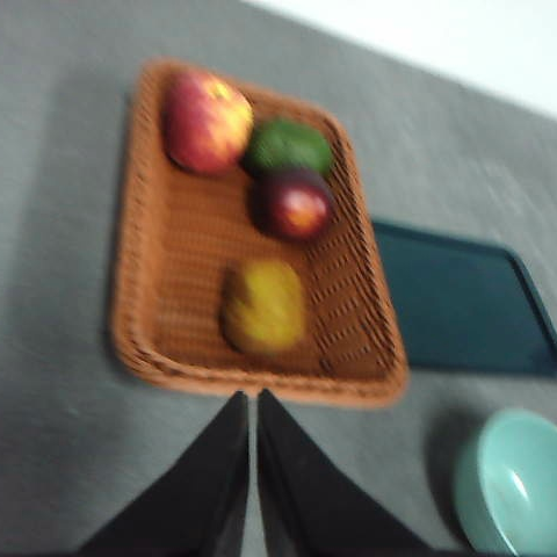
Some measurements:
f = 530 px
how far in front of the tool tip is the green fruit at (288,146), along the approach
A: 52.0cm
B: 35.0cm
B
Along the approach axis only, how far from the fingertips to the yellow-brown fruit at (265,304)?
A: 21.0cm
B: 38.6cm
A
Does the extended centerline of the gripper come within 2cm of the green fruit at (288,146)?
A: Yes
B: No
B
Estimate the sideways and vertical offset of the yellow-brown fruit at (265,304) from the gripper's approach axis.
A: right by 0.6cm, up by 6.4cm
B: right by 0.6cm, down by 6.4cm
B
